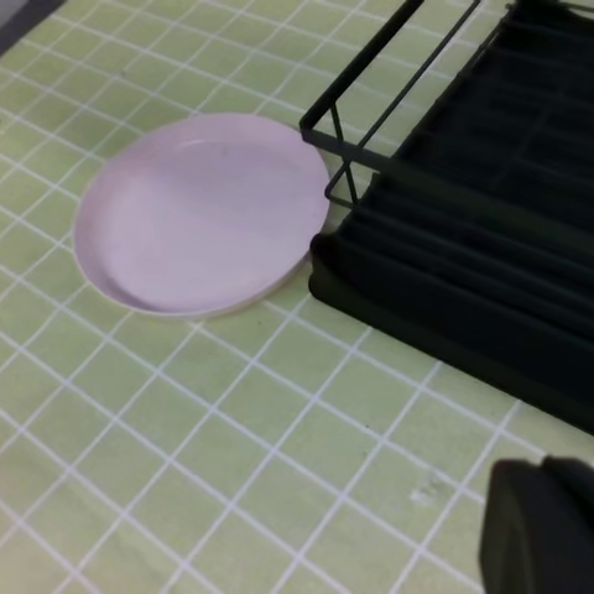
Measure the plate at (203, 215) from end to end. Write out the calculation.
Real size ~ 19.7 cm
Edges: (77, 215), (324, 215)
Size in pixels = 324 - 77 = 247 px
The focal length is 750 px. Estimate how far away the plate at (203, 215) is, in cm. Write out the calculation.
Distance = focal length * real size / size in pixels = 750 * 19.7 / 247 = 59.8 cm
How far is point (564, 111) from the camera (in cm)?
52.9
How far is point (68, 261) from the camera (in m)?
0.590
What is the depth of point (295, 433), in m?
0.477
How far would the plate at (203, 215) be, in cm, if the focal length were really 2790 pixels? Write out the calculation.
Distance = focal length * real size / size in pixels = 2790 * 19.7 / 247 = 222.5 cm
